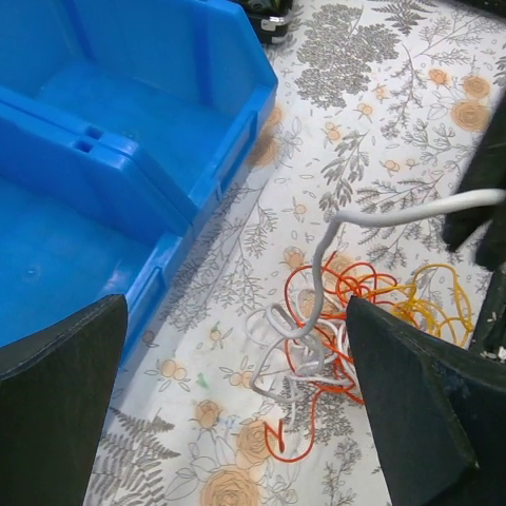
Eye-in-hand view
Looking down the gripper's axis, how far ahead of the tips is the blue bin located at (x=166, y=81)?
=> about 30.2 centimeters
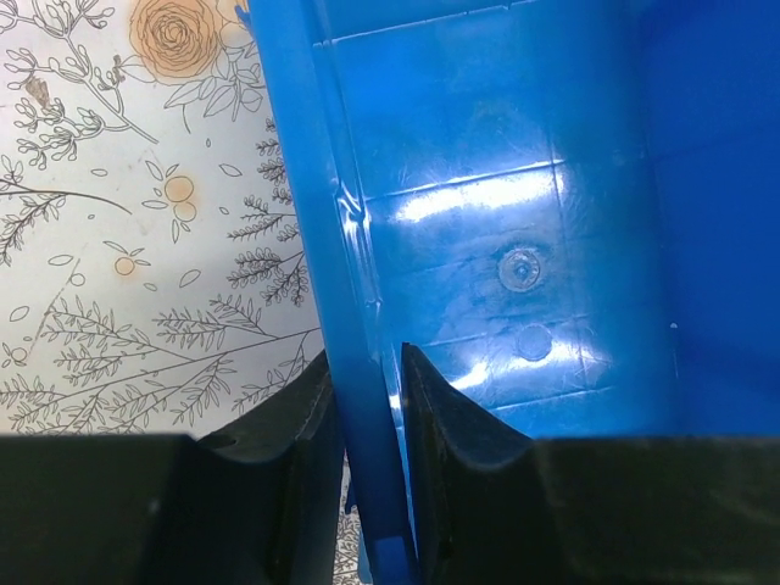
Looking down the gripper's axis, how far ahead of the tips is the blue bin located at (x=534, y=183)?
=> about 8.9 centimeters
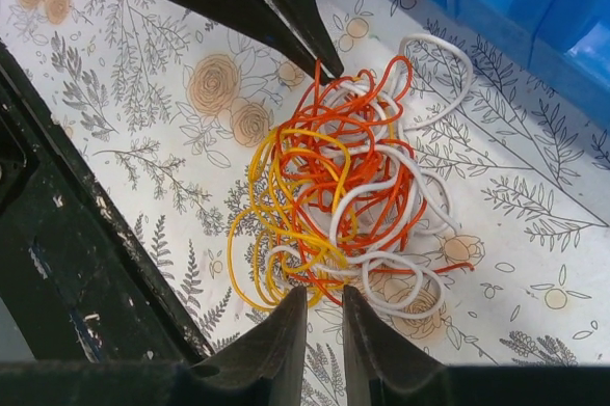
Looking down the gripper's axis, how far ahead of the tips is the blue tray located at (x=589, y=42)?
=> about 5.5 centimeters
